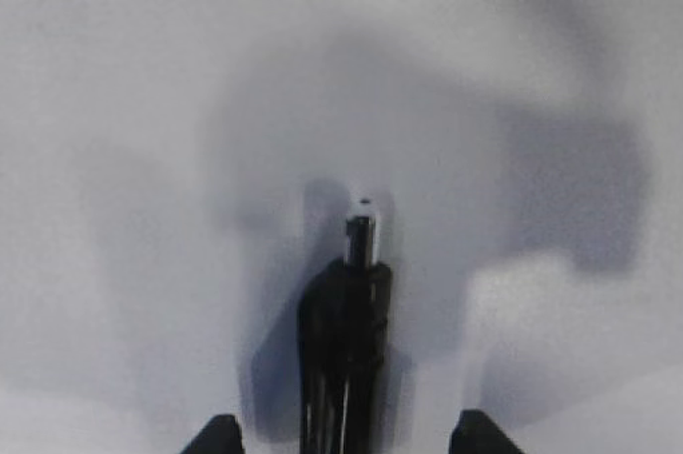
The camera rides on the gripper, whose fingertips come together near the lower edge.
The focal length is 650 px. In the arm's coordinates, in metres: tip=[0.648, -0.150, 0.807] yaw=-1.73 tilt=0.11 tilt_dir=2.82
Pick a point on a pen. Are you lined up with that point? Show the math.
Pen: pixel (342, 310)
Going straight down, the gripper lands at: (343, 432)
Offset right in the picture ≈ -0.001 m
Offset up in the picture ≈ 0.026 m
Picture right, in the arm's axes = (cos(yaw), sin(yaw)) = (cos(-1.73), sin(-1.73)) = (-0.159, -0.987)
Picture up, in the arm's axes = (-sin(yaw), cos(yaw)) = (0.987, -0.159)
Move = offset right · picture right + offset up · picture up = -0.001 · (-0.159, -0.987) + 0.026 · (0.987, -0.159) = (0.026, -0.003) m
Goal = tip + move = (0.648, -0.150) + (0.026, -0.003) = (0.674, -0.153) m
Distance to move = √(0.026² + (-0.003)²) = 0.026 m
Lined up (within 0.02 m)? 0.026 ≥ 0.02, so no
